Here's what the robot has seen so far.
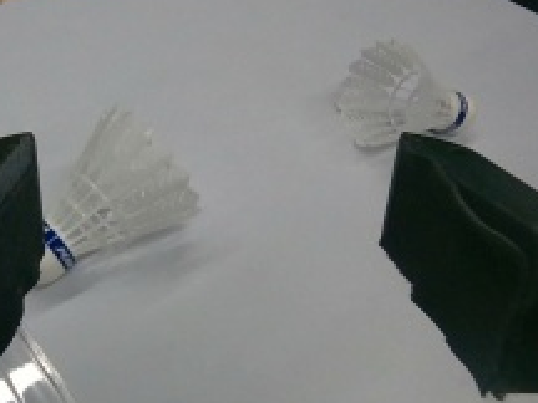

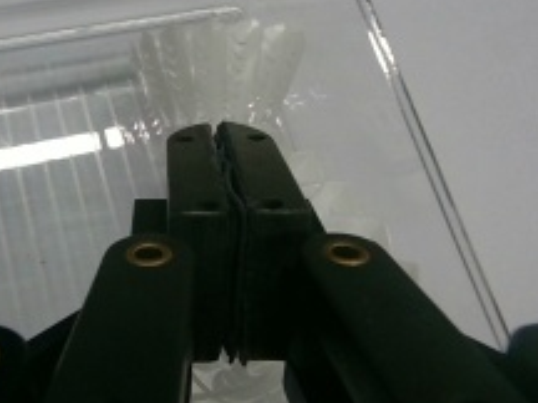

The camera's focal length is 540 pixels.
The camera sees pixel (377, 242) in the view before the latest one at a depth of 29 centimeters.
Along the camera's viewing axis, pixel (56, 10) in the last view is 22 centimeters out.
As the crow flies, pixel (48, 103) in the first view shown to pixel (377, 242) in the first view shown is 20 centimeters.
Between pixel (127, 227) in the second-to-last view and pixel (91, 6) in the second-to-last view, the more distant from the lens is pixel (91, 6) in the second-to-last view.
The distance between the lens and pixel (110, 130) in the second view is 21 centimeters.
